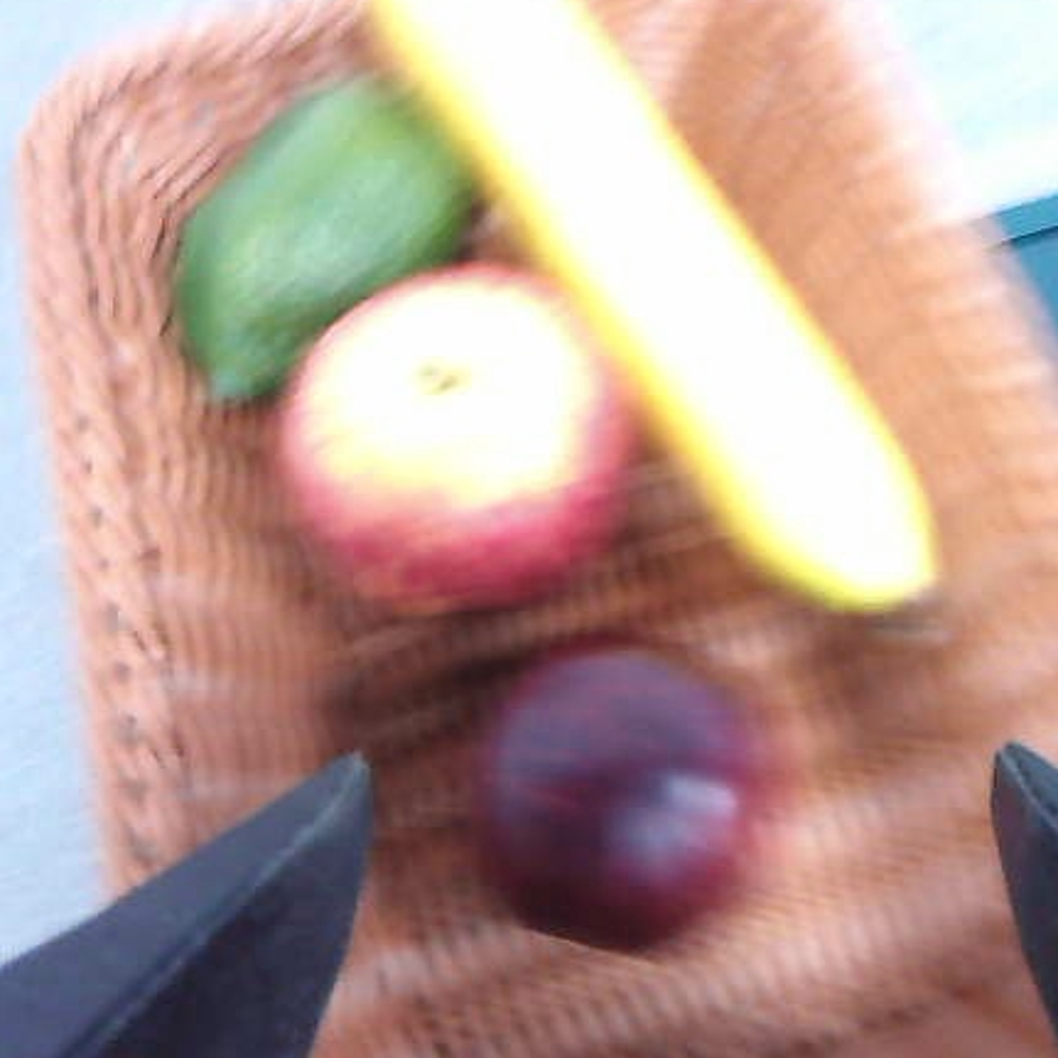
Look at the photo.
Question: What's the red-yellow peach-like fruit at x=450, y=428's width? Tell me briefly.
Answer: About 63 millimetres, judging by the image.

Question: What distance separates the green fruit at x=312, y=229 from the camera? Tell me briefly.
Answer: 244 millimetres, roughly.

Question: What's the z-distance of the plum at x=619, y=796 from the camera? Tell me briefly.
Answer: Somewhere near 189 millimetres.

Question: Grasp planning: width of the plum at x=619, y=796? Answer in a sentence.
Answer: I'd put it at 51 millimetres.

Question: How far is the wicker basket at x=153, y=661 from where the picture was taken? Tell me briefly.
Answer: About 207 millimetres.

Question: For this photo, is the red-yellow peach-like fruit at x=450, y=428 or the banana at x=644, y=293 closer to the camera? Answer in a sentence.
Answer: The red-yellow peach-like fruit is closer to the camera.

